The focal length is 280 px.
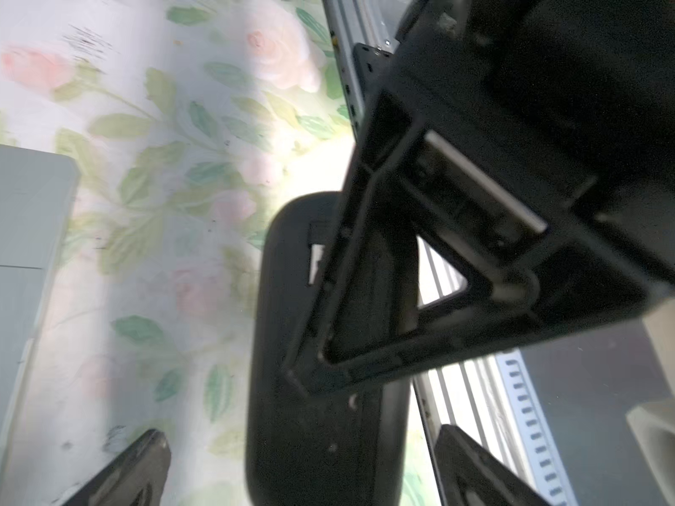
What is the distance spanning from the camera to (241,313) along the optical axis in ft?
0.68

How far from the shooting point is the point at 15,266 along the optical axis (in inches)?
5.85

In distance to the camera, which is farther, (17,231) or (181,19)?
(181,19)

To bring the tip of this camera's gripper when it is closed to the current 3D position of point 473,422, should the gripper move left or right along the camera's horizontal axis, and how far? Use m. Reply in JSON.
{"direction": "right", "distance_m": 0.132}

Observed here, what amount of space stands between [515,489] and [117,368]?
0.20 m

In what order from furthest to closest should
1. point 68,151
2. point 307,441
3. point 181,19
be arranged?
point 181,19 → point 68,151 → point 307,441

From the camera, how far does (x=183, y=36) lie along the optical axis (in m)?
0.28

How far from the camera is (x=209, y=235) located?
0.22 m

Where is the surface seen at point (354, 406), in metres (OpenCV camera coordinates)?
(0.005, 0.048, 0.093)

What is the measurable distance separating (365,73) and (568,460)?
44.0 cm

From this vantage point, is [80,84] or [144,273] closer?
[144,273]

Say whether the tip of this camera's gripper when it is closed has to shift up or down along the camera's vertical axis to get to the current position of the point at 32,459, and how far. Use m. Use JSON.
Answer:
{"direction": "down", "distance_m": 0.048}

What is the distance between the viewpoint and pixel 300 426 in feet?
0.31

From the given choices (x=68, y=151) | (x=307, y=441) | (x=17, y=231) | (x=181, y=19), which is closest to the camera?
(x=307, y=441)

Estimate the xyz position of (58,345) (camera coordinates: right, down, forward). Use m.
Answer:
(-0.170, 0.052, 0.150)

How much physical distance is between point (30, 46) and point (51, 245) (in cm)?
16.9

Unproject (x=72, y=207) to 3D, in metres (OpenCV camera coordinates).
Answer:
(-0.185, -0.030, 0.178)

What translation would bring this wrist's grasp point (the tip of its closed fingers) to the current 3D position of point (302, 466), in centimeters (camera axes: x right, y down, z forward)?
(0.0, 1.1, 0.0)

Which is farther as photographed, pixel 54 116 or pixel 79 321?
pixel 54 116

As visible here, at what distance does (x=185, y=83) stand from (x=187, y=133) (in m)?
0.06

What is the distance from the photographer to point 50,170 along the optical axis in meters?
0.18

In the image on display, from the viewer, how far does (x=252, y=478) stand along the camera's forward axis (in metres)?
0.09

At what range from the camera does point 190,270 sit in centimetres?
20.2

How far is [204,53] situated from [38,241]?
22.7 cm

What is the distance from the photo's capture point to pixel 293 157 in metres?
0.29

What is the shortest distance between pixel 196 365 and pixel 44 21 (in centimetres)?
29.7

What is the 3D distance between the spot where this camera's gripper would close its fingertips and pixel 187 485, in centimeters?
12.7
